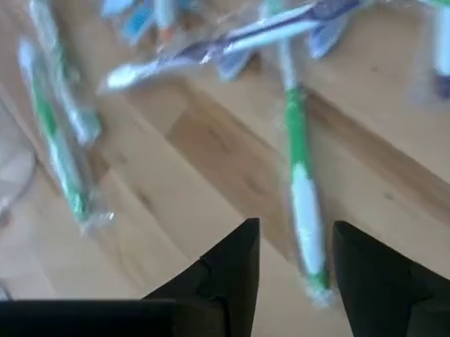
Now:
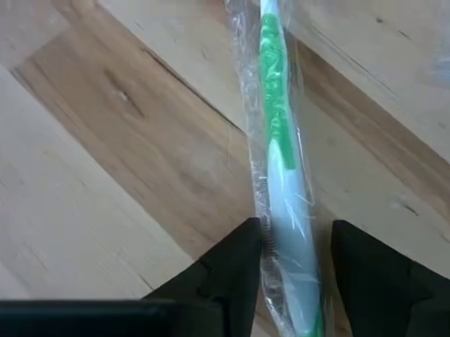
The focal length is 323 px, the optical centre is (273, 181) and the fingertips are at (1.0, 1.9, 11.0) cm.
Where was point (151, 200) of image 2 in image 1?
[238, 199]
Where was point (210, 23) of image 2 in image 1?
[265, 94]
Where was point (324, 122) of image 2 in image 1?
[333, 146]
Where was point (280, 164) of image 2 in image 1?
[302, 176]
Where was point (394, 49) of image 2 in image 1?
[383, 88]
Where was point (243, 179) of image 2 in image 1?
[284, 187]
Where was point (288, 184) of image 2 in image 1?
[306, 190]
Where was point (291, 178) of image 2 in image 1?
[308, 185]
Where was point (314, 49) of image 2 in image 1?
[330, 99]
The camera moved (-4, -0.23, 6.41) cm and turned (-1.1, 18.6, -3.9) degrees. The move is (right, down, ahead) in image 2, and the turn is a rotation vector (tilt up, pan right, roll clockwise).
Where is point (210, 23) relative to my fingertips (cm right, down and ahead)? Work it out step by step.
In image 1: (265, 94)
Lens distortion: small
With the camera's turn undone = (265, 94) rotated by (1.1, -18.6, 3.9) degrees = (162, 78)
Shift in y = 78 - 23 = 55 px
Pixels from centre = 78 - 181 = -103 px
Depth = (focal length * move down - pixels from centre * move ahead) / shift = (323 * (-0.23) - (-103) * 6.41) / 55 = (-74.29 - (-660.23)) / 55 = 585.94 / 55 = 10.7 cm
Right of the camera = (x - centre x) * depth / focal length = (210 - 273) * 10.7 / 323 = -2.1 cm
Down from the camera = (y - centre y) * depth / focal length = (23 - 181) * 10.7 / 323 = -5.2 cm
From the fingertips = (right, down, depth) - fingertips = (-2.1, -5.2, 10.7) - (1.0, 1.9, 11.0) = (-3.1, -7.1, -0.3) cm
Between the fingers? no
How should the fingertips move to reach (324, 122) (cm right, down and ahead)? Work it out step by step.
In image 1: (333, 146)
Lens distortion: small
With the camera's turn undone = (333, 146) rotated by (1.1, -18.6, 3.9) degrees = (230, 141)
Shift in x = 230 - 324 = -94 px
Pixels from centre = 230 - 273 = -43 px
Depth = (focal length * move right - pixels from centre * move ahead) / shift = (323 * (-4) - (-43) * 6.41) / (-94) = (-1292 - (-275.63)) / (-94) = -1016.37 / (-94) = 10.8 cm
Right of the camera = (x - centre x) * depth / focal length = (324 - 273) * 10.8 / 323 = 1.7 cm
Down from the camera = (y - centre y) * depth / focal length = (122 - 181) * 10.8 / 323 = -2.0 cm
From the fingertips = (right, down, depth) - fingertips = (1.7, -2.0, 10.8) - (1.0, 1.9, 11.0) = (0.7, -3.9, -0.2) cm
Between the fingers? no
